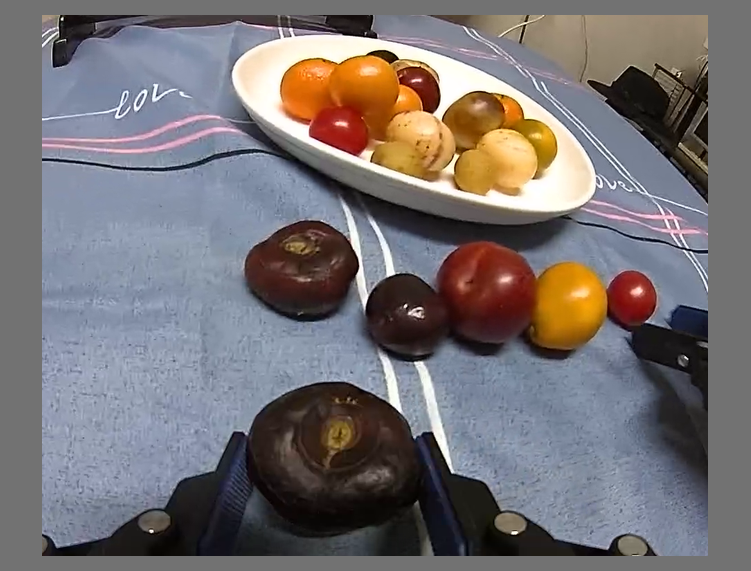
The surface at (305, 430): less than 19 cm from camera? Yes
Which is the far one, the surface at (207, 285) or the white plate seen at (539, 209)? The white plate seen at (539, 209)
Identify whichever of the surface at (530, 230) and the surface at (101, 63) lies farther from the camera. The surface at (101, 63)
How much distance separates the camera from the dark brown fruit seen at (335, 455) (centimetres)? Around 10.1 cm
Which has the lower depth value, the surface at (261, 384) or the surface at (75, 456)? The surface at (75, 456)
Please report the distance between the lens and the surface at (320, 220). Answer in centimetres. Around 19.0 cm
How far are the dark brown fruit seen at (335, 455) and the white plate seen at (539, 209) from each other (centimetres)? Around 15.7 cm
